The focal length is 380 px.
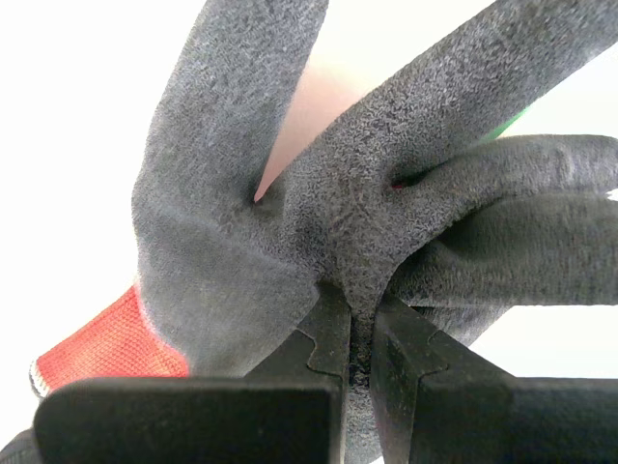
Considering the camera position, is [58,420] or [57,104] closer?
[58,420]

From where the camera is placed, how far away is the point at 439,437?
0.05 m

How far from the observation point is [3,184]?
14.3cm

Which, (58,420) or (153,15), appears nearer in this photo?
(58,420)

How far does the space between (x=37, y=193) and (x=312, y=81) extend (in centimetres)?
11.4

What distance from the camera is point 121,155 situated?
5.36 inches

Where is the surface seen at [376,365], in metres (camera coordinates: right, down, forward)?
(0.014, 0.029, 0.081)

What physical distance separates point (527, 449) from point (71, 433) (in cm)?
4.2

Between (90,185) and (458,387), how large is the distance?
144mm

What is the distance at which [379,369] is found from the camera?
78 mm

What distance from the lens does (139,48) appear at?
0.12 meters

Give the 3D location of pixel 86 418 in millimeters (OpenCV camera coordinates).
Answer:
(-21, 17, 34)

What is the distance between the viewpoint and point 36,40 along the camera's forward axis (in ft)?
0.40

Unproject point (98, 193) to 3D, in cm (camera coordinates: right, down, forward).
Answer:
(-8.1, -1.5, 14.3)

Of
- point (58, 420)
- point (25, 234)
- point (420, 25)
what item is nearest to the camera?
point (58, 420)

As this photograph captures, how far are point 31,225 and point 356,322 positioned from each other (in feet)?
0.46

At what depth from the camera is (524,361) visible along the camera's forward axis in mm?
170

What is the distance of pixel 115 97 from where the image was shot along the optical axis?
0.13 m

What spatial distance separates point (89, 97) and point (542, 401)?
5.86 inches

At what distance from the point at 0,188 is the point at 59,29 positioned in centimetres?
6.7

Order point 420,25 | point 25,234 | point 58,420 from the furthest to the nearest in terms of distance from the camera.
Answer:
1. point 25,234
2. point 420,25
3. point 58,420

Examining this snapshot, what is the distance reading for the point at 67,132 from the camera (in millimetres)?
134
